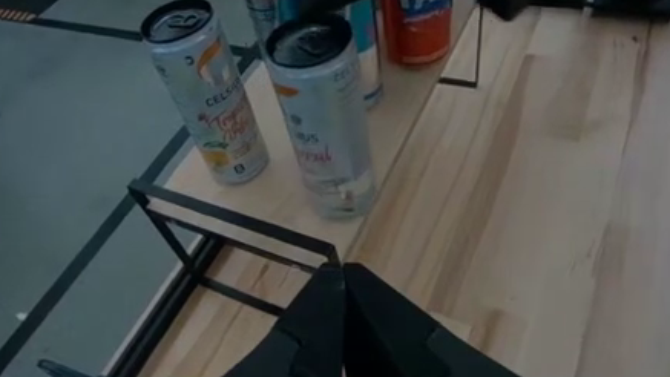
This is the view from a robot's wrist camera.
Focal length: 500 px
Tell me how far into the scene the point at x=275, y=258 sits, measured from the camera. I need it in meters. Leave out the unit.
0.39

Depth check: is the point at x=25, y=272 in front of the point at x=658, y=284 from the camera's point of view? True or false?
False.

Which of the two, the point at x=140, y=49 or the point at x=109, y=155, is further from the camera?
point at x=140, y=49

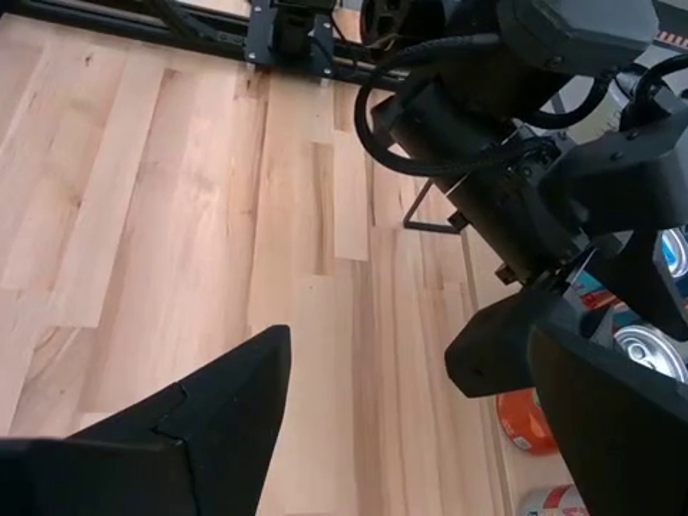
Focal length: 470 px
Tell me how far into the scene the point at x=430, y=465 sits, measured from the camera. I need it in meters. Leave out the unit.
0.46

Depth check: is the point at x=594, y=175 in front of the point at x=281, y=45 from the camera's point of view? True or false?
True.

Which of the two, the point at x=393, y=317 or the point at x=515, y=101, is further from the camera?
point at x=393, y=317

